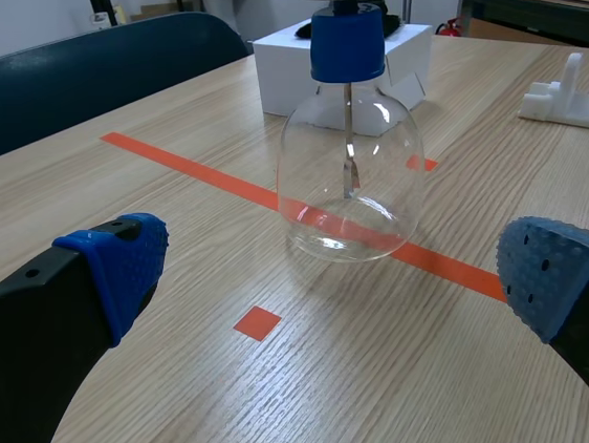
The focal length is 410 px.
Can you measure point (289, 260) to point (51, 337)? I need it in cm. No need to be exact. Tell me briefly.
Looks like 20cm.
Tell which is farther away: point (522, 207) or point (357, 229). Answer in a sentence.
Point (522, 207) is further.
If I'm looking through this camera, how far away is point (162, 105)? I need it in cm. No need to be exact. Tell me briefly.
Roughly 53cm.
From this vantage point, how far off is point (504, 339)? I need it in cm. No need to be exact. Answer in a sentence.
Point (504, 339) sits about 21cm away.
